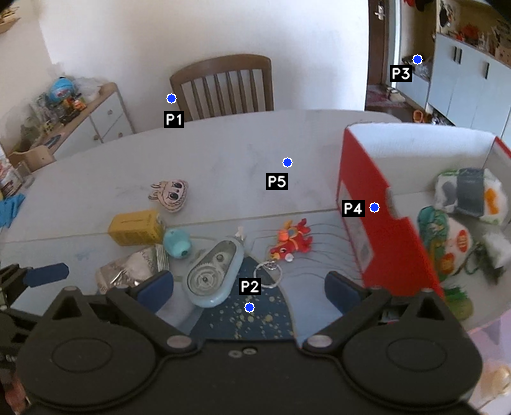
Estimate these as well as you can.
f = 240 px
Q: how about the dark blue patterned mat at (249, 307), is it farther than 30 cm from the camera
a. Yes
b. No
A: b
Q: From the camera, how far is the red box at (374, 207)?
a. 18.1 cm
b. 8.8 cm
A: a
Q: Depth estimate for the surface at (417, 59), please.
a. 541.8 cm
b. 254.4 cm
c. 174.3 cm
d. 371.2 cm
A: c
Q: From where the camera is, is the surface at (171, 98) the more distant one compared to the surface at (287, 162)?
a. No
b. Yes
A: b
